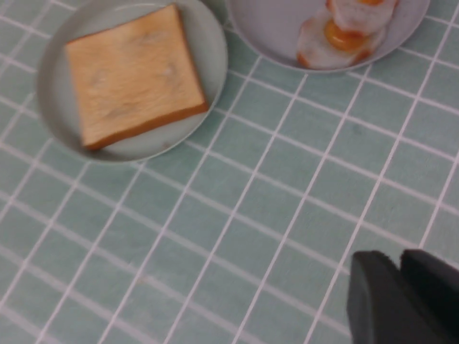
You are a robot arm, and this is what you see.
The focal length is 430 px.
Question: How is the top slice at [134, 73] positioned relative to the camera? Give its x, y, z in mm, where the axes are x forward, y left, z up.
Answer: (414, 79, 102)

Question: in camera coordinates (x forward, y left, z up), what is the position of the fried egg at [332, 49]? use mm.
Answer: (404, -107, 121)

